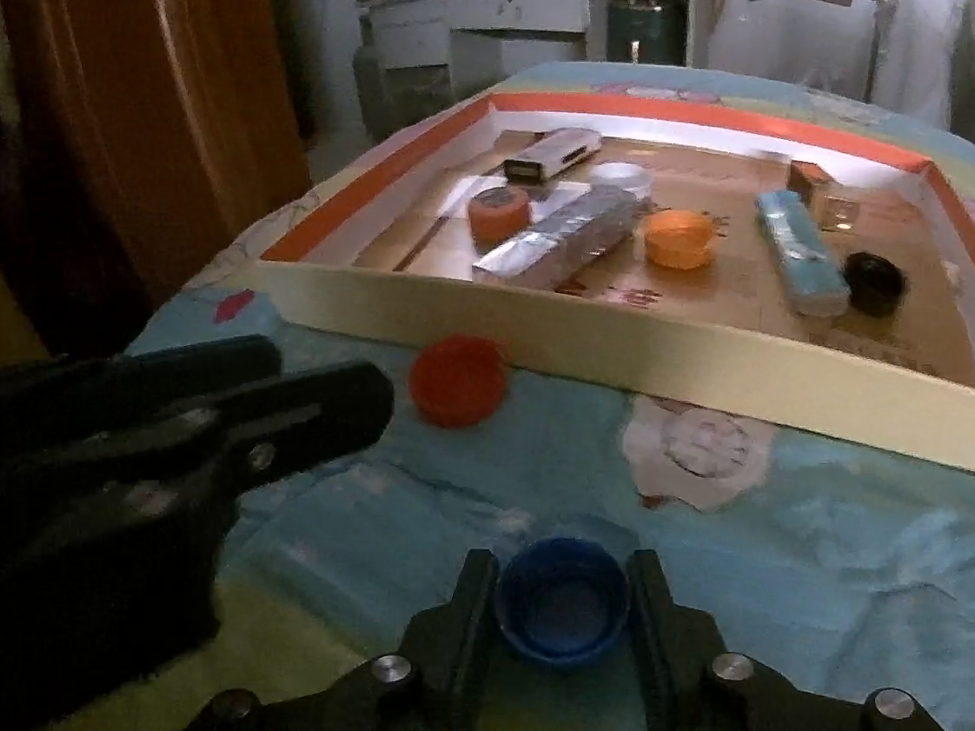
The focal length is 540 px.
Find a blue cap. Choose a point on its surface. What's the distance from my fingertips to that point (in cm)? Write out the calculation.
Where the fingertips would meet: pixel (571, 574), depth ≈ 12.9 cm
Blue cap: pixel (564, 594), depth ≈ 11.8 cm
Forward = object depth - fingertip depth = 11.8 - 12.9 = -1.1 cm
Right of the fingertips ≈ -0.2 cm
Down from the fingertips ≈ 0.2 cm
Distance = √(forward² + right² + down²) = √((-1.1)² + (-0.2)² + 0.2²) = 1.1 cm
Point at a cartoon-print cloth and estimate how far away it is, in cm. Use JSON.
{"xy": [931, 614], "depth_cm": 11.4}
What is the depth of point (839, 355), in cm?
13.2
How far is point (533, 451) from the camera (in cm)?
15.7
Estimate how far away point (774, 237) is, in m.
0.214
